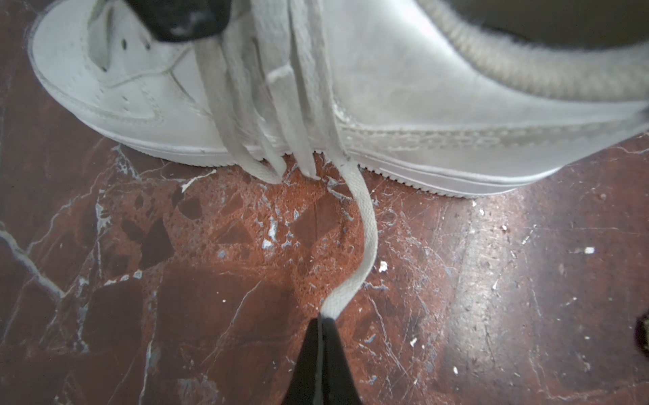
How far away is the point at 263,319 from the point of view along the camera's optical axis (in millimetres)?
141

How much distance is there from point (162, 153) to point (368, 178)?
12.6 cm

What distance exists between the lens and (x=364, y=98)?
65mm

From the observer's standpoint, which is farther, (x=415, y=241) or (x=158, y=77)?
(x=415, y=241)

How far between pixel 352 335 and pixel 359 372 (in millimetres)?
19

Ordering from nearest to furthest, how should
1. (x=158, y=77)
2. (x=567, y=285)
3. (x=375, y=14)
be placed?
(x=375, y=14) → (x=158, y=77) → (x=567, y=285)

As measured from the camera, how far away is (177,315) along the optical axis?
0.480 ft

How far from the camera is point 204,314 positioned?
0.475 feet

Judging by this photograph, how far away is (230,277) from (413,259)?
114mm

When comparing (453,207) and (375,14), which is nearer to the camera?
(375,14)

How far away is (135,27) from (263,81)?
5.5cm

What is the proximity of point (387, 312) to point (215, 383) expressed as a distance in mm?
113

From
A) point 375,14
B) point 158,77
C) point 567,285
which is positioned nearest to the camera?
point 375,14

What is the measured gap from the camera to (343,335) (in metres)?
0.135

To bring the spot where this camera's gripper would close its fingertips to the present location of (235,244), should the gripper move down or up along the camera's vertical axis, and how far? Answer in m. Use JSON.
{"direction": "up", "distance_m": 0.024}

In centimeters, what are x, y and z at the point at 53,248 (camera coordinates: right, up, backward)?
(-19.0, -3.1, -16.0)

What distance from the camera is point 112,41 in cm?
8.6

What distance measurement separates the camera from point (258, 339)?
0.140m

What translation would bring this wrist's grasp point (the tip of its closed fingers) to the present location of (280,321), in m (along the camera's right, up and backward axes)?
(-0.026, -0.018, -0.046)

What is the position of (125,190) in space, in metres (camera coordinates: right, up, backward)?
(-0.139, 0.007, -0.160)

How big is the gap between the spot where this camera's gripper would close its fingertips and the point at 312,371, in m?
0.029

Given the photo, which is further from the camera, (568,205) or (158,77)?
(568,205)

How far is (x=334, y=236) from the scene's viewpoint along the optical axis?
0.467 ft

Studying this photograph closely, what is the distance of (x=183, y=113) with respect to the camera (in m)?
0.097

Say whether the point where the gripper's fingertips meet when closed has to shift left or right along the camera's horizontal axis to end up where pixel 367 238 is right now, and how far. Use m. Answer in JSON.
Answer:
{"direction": "right", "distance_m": 0.027}

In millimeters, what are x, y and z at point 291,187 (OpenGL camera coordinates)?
(-20, 8, -148)
